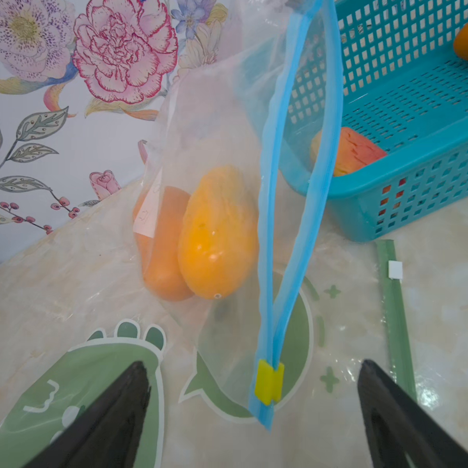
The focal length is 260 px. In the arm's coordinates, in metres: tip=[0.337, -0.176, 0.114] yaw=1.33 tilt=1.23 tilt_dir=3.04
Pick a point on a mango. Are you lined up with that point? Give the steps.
Mango: pixel (357, 153)
Where the gripper would land if lowered vertically: (268, 387)
Offset right in the picture ~ 0.072 m
Offset up in the picture ~ 0.156 m
Picture right, in the arm's axes = (cos(yaw), sin(yaw)) = (cos(1.33), sin(1.33)) = (0.238, 0.971)
Picture up, in the arm's axes = (-sin(yaw), cos(yaw)) = (-0.971, 0.238)
Move = offset right * picture right + offset up * picture up = 0.072 * (0.238, 0.971) + 0.156 * (-0.971, 0.238) = (-0.134, 0.107) m
Goal = tip + move = (0.337, -0.176) + (-0.134, 0.107) = (0.203, -0.069) m
Distance to move = sqrt((-0.134)**2 + 0.107**2) = 0.171 m
Lined up (within 0.02 m)? 0.171 >= 0.02, so no
